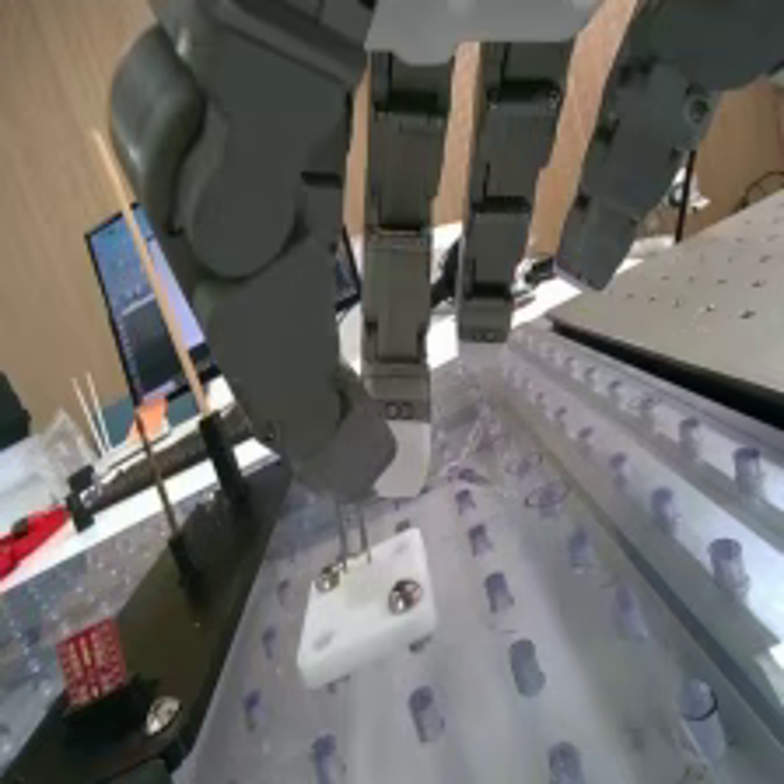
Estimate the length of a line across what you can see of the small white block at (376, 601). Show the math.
Real size ≈ 4.0 cm
Edge pixels: (300, 640), (428, 576)
Size in the image = √((428 − 300)² + (640 − 576)²) = 143 px
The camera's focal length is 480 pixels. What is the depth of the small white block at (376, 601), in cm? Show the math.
Distance from the camera = focal length × real size ÷ size in the image = 480 × 4.0 ÷ 143 = 13.4 cm
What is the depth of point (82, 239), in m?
2.66
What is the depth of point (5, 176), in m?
2.60
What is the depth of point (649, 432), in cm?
16.5
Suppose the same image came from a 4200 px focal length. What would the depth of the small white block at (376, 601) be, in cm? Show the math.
Distance from the camera = focal length × real size ÷ size in the image = 4200 × 4.0 ÷ 143 = 117.5 cm
